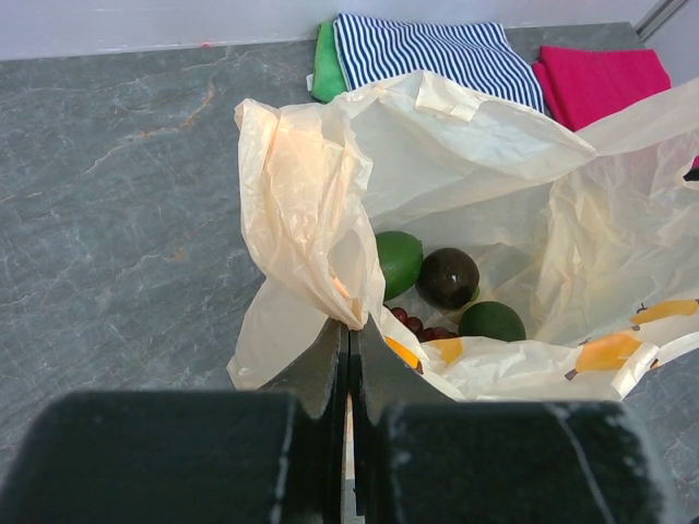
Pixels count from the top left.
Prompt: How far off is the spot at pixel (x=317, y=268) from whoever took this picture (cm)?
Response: ~12.0 cm

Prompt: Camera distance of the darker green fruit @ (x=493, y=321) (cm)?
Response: ~40.4 cm

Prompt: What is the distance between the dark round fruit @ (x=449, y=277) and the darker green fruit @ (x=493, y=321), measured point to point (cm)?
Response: ~5.9 cm

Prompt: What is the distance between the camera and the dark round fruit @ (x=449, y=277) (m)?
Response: ~0.428 m

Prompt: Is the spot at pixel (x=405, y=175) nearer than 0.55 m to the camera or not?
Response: yes

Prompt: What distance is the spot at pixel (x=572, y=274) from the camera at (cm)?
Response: ~34.7 cm

